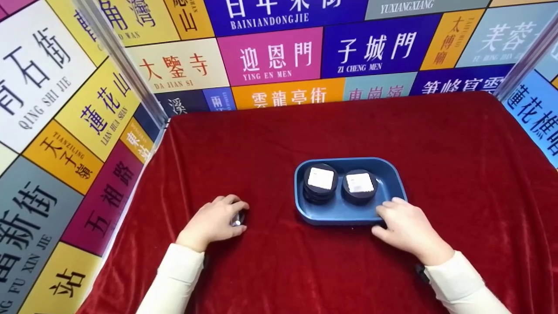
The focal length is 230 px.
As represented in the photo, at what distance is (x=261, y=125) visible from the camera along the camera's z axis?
2.585ft

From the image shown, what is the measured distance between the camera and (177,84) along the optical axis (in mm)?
793

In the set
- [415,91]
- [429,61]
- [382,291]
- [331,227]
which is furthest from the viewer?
[415,91]

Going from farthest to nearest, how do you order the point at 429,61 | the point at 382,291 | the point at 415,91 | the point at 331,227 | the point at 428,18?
the point at 415,91 > the point at 429,61 > the point at 428,18 > the point at 331,227 > the point at 382,291

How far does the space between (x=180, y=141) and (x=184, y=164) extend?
109mm

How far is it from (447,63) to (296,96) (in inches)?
18.78

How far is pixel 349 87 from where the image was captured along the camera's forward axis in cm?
79.2

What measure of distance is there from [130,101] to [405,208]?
0.84 metres

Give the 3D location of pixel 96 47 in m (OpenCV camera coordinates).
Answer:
(-0.489, -0.313, 0.636)

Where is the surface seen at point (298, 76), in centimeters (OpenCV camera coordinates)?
(8.2, -28.0, 76.0)

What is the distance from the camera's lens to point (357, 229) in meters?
0.54

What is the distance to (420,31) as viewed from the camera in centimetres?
64.8

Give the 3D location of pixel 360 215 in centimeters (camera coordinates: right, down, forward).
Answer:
(20.6, 12.8, 54.3)

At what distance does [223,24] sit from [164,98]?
0.36m

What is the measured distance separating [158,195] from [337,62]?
2.200 feet

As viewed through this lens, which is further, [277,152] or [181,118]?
[181,118]

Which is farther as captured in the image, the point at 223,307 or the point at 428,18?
the point at 428,18

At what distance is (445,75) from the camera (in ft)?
2.47

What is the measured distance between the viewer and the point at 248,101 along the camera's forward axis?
2.778ft

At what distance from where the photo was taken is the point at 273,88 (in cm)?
80.4

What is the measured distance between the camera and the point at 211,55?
712 millimetres

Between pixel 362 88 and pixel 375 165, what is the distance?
13.88 inches

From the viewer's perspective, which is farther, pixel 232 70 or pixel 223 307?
pixel 232 70
